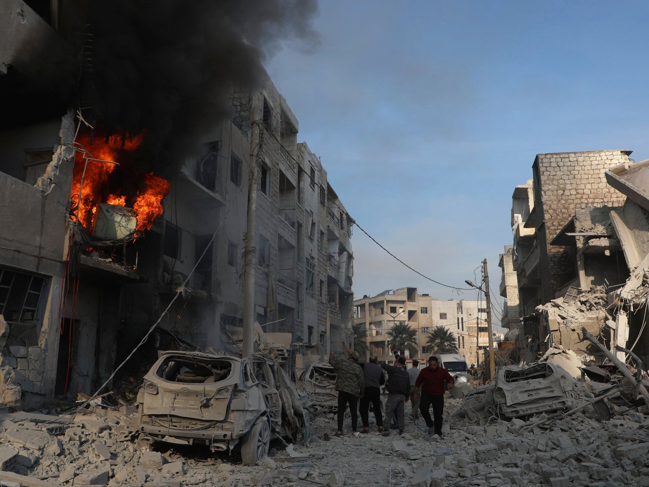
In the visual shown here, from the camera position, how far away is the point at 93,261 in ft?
39.0

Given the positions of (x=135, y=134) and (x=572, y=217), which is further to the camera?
(x=572, y=217)

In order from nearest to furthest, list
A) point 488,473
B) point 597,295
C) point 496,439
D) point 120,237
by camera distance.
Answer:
point 488,473, point 496,439, point 120,237, point 597,295

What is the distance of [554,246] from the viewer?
26.1 meters

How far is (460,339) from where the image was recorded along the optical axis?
75158 mm

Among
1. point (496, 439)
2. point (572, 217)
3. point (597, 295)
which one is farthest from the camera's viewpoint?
point (572, 217)

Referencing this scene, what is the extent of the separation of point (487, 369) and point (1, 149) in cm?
2510

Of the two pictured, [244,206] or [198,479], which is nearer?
[198,479]

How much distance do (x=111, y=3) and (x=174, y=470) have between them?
10.8m

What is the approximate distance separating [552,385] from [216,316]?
11300 millimetres

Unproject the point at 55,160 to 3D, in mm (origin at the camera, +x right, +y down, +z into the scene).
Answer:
(-5472, -1697, 11357)

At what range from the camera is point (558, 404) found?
401 inches

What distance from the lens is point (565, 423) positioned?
9.48 meters

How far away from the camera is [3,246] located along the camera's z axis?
9.83 metres

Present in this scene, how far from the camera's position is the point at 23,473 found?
580 cm

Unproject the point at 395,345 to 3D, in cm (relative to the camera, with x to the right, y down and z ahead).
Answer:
(783, 1122, 6089)

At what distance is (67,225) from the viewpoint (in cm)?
1153

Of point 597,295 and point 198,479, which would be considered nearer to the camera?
point 198,479

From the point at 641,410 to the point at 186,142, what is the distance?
13019 millimetres

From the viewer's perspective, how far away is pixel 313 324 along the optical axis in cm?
3017

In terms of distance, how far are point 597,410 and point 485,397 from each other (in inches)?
100

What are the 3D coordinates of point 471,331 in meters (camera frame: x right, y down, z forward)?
(21.05, 12.56, 78.74)

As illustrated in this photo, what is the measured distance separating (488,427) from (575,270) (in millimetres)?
18108
